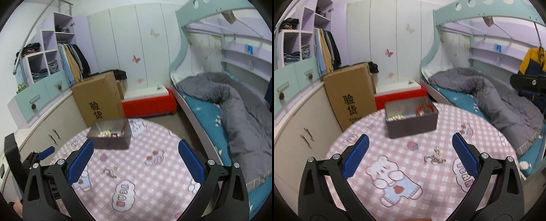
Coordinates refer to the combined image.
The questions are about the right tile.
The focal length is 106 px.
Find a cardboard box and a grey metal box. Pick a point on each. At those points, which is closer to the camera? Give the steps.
Cardboard box: pixel (350, 95), depth ≈ 85.6 cm
Grey metal box: pixel (412, 117), depth ≈ 26.2 cm
Depths: 26.2 < 85.6
Closer to the camera: grey metal box
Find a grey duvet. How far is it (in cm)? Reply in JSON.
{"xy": [486, 95], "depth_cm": 77.3}
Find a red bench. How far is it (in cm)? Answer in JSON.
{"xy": [399, 97], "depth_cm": 142.8}
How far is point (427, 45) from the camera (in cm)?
151.0
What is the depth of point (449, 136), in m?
0.284
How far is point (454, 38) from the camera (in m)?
1.548
